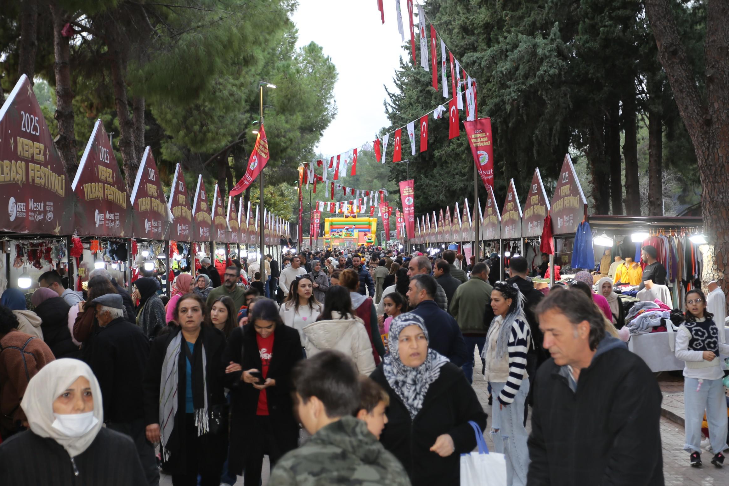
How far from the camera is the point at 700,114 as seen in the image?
39.1 ft

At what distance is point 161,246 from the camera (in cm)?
2364

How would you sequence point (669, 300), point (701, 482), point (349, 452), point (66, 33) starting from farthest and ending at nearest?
point (66, 33) → point (669, 300) → point (701, 482) → point (349, 452)

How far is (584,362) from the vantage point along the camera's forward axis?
307cm

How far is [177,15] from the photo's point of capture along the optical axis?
49.5 feet

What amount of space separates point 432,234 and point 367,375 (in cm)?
3565

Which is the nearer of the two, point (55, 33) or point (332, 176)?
point (55, 33)

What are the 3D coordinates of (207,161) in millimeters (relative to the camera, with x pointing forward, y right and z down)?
(36711, -7312, -3791)

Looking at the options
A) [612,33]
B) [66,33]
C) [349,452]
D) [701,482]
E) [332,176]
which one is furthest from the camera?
[332,176]

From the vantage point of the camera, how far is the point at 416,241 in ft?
161

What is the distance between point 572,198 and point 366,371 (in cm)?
987

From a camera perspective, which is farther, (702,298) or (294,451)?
(702,298)

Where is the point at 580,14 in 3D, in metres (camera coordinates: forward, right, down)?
(26.38, 7.20, -7.63)

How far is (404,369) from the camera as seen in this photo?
12.8 feet

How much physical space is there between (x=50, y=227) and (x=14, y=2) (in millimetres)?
5142

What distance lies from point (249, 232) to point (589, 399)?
80.1ft

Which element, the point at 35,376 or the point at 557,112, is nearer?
the point at 35,376

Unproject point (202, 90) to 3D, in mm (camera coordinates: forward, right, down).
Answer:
(15009, -3091, -2899)

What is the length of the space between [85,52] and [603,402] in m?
17.7

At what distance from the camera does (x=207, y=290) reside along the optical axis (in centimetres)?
1136

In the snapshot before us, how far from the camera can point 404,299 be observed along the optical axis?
8.25 meters

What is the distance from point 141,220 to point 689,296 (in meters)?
8.57

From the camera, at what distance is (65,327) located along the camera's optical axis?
273 inches
